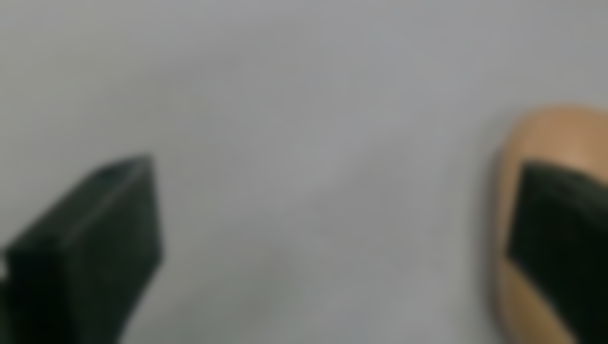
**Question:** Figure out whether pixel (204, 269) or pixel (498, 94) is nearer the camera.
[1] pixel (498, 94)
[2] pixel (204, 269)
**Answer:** 2

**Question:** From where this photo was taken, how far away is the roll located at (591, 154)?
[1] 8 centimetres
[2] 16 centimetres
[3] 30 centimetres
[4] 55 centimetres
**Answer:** 2

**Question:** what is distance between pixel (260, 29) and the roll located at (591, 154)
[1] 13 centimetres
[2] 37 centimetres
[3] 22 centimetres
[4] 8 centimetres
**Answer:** 1

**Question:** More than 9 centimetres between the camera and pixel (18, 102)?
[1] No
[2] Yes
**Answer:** 2

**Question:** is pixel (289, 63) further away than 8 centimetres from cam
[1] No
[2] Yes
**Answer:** 2

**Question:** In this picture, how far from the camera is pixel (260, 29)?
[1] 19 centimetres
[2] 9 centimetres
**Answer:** 1

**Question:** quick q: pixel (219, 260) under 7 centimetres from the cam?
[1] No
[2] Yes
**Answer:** 1

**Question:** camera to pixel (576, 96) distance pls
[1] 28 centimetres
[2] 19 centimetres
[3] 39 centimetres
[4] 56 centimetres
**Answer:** 2

